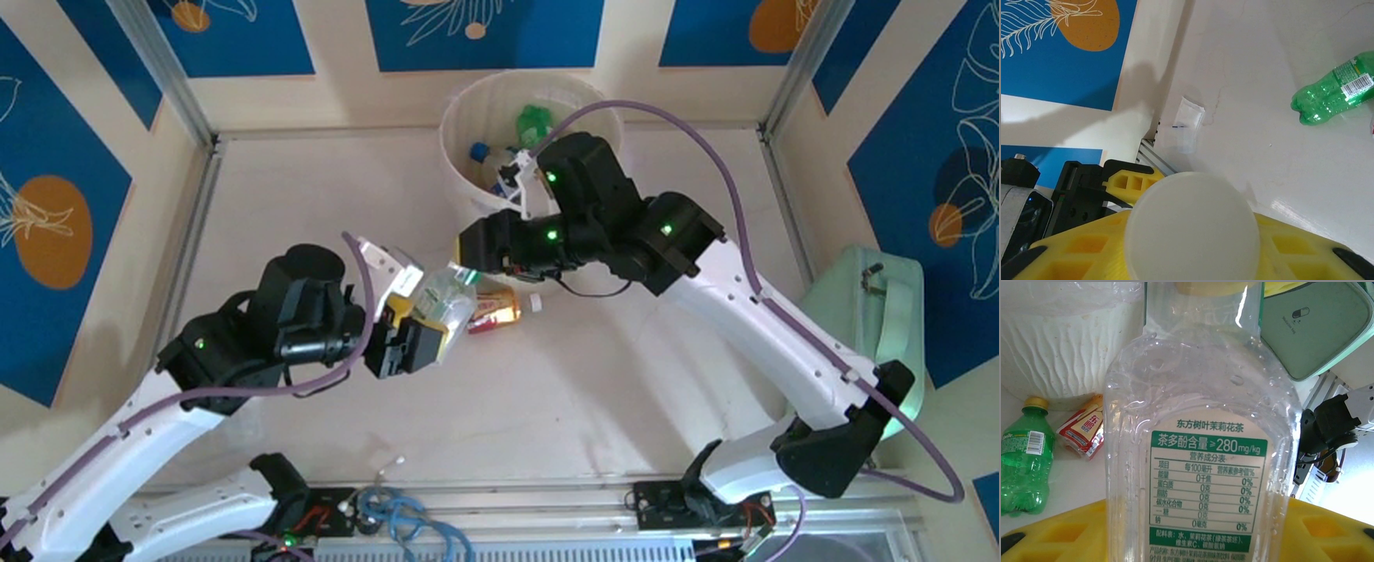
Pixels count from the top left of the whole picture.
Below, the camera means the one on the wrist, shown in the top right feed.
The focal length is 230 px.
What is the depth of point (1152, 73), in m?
0.705
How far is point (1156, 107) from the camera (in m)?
0.761
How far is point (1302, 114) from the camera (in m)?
0.341
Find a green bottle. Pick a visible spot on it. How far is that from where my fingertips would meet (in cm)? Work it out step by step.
Where the fingertips would meet: pixel (1189, 222), depth ≈ 9.4 cm
Green bottle: pixel (1336, 87), depth ≈ 29.7 cm
Ahead = object depth - fingertip depth = 29.7 - 9.4 = 20.3 cm
Right of the fingertips ≈ 19.5 cm
Down from the fingertips ≈ -10.2 cm
Straight-line distance = sqrt(ahead^2 + right^2 + down^2) = sqrt(20.3^2 + 19.5^2 + (-10.2)^2) = 29.9 cm
